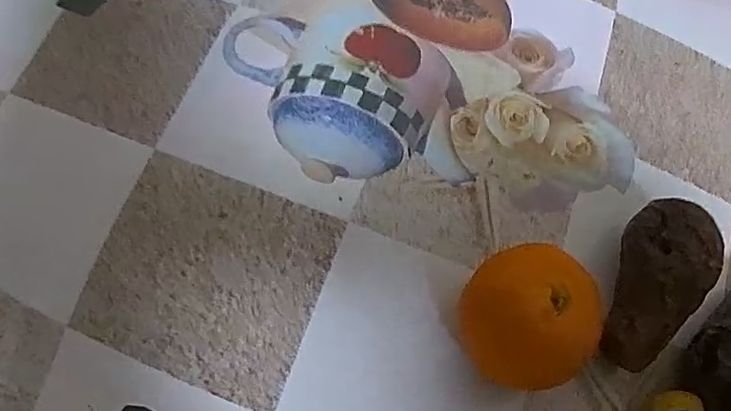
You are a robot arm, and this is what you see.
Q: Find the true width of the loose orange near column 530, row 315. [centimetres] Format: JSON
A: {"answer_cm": 3.9}
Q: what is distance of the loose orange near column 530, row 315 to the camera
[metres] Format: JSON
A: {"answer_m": 0.137}
